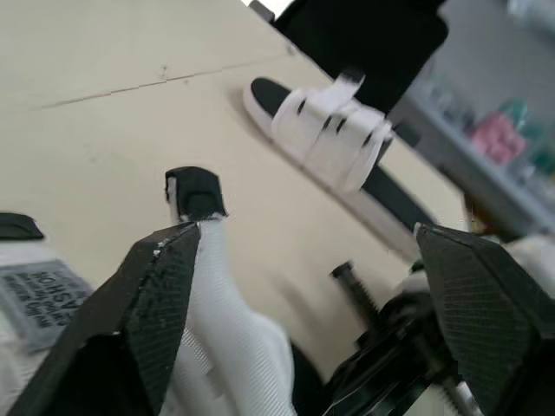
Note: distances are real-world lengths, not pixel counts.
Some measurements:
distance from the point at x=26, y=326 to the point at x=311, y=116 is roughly 11.0 inches
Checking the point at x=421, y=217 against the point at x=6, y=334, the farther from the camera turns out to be the point at x=421, y=217.
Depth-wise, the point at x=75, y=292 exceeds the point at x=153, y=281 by 1.2 inches.
